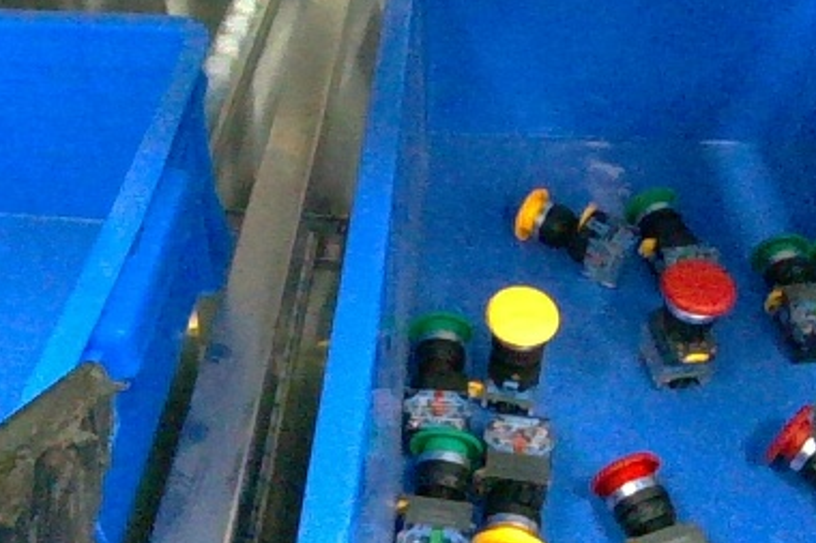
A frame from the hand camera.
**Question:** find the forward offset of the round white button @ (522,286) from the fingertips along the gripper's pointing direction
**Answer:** Not found

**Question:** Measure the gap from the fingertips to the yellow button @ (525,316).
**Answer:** 13.9 inches

